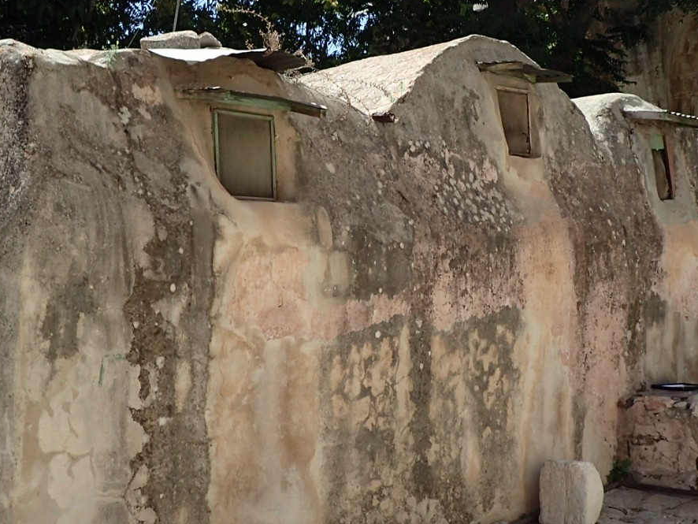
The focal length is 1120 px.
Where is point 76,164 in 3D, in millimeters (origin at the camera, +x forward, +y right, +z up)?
(5410, -1289, 465)

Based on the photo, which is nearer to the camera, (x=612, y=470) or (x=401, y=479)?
(x=401, y=479)

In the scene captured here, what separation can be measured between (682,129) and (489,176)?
3.30m

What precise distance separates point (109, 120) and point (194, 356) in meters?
1.26

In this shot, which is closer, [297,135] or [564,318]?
[297,135]

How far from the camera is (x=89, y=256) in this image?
5.34 metres

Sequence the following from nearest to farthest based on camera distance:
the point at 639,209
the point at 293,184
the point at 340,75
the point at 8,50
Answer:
the point at 8,50
the point at 293,184
the point at 340,75
the point at 639,209

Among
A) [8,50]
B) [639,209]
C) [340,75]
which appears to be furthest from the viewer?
[639,209]

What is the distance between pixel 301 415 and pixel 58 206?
187 cm

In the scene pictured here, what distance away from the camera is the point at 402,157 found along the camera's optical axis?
7302 millimetres

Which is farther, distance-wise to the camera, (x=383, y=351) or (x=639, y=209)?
(x=639, y=209)

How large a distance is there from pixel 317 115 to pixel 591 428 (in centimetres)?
361

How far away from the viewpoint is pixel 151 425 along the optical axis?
18.3ft

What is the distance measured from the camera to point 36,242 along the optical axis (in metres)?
5.16

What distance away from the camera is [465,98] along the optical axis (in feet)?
26.1

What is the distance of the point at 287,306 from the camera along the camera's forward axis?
246 inches

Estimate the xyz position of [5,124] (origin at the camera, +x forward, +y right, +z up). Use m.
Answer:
(5.35, -1.60, 0.64)

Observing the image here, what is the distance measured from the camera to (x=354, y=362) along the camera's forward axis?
21.8 feet

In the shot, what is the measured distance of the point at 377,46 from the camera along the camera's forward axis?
1477 cm

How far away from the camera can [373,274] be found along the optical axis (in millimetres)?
6783

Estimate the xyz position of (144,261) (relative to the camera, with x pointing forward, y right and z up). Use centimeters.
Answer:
(557, -99, 1)

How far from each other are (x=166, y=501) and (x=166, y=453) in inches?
9.2

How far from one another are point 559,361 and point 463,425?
1.26 metres
